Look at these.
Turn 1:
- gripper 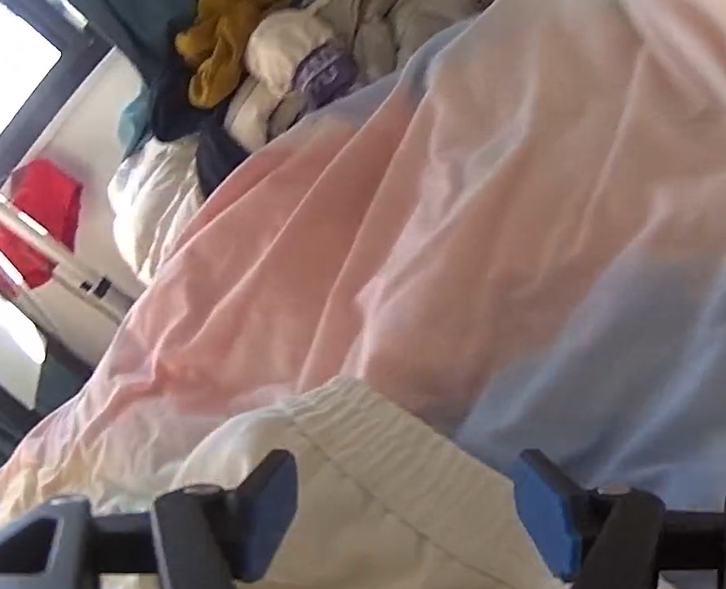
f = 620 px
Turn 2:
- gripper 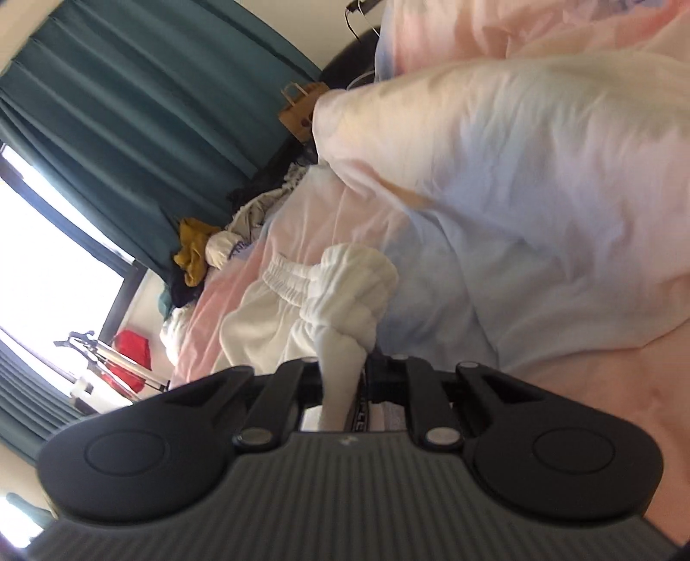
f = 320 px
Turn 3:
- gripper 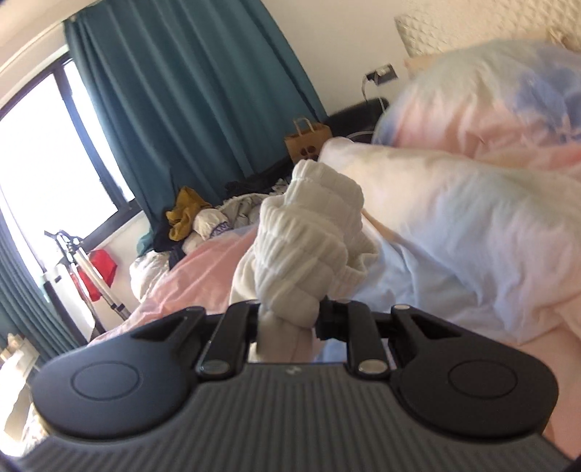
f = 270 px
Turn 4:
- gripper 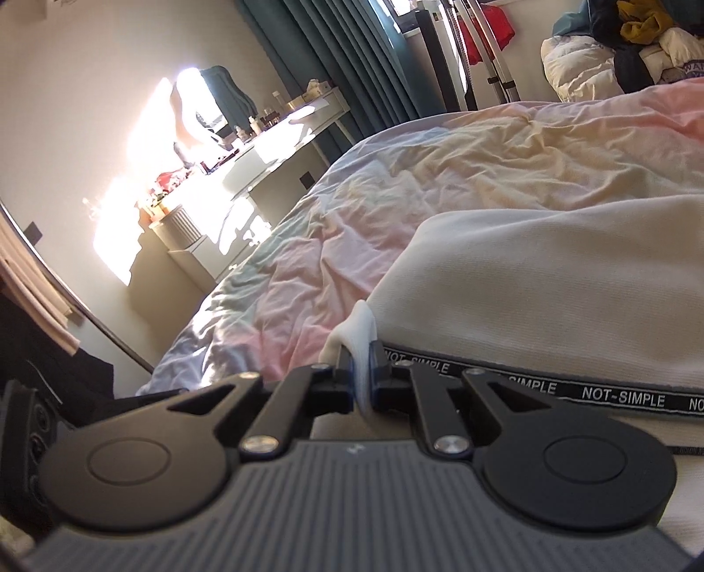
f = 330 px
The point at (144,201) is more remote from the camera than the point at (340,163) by 0.61 m.
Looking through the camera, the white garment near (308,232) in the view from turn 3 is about 0.11 m away.
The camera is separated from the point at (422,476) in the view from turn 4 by 0.05 m.
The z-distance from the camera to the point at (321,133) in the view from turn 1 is 0.50 m.
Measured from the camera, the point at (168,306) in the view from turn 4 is 1.44 m away.
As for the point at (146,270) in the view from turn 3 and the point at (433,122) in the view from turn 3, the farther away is the point at (146,270) in the view from turn 3.
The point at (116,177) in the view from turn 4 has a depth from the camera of 1.22 m.
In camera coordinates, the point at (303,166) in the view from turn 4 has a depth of 2.02 m.
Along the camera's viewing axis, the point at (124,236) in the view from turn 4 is 1.27 m out.
